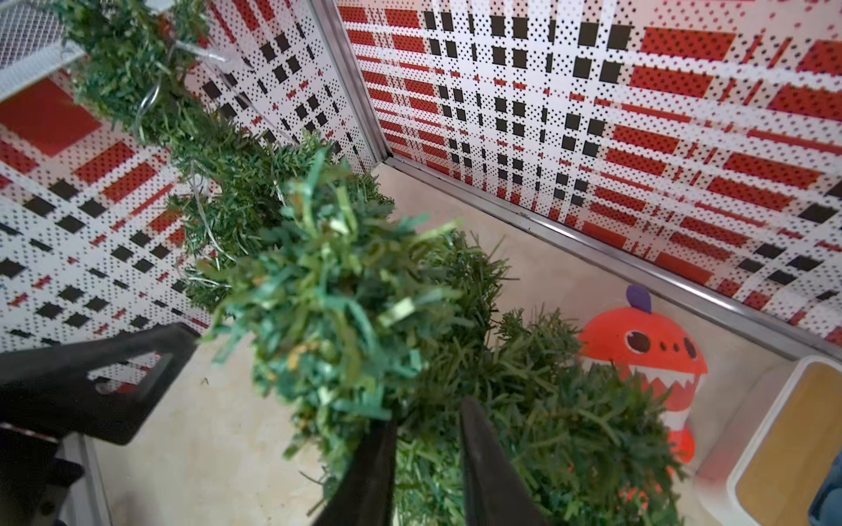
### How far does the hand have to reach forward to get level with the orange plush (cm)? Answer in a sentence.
Looking down the gripper's axis, the fingertips are behind the orange plush by 18.3 cm.

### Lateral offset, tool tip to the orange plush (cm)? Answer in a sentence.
For the fingers to line up with the orange plush, the hand should shift 21.9 cm to the right.

